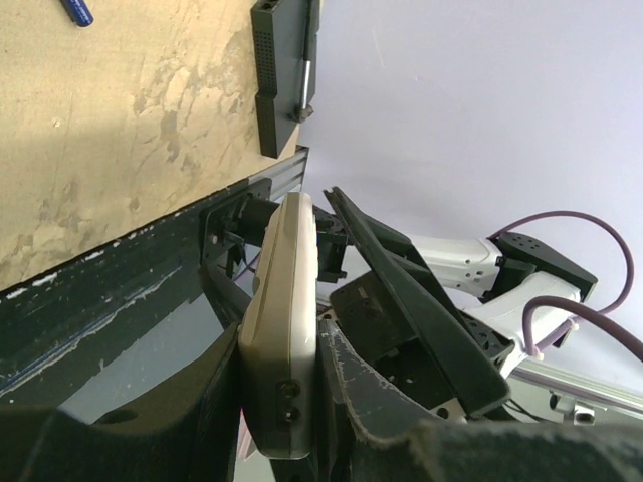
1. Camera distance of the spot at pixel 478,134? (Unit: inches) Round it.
Close to 29 inches.
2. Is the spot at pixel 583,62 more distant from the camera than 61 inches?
No
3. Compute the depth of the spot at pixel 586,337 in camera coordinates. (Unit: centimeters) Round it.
80 centimeters.
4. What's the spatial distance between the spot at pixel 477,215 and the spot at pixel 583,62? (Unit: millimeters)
It's about 278 millimeters.
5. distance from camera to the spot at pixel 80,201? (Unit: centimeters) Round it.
Roughly 29 centimeters from the viewpoint.
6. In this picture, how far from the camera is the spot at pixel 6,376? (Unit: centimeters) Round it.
Close to 26 centimeters.
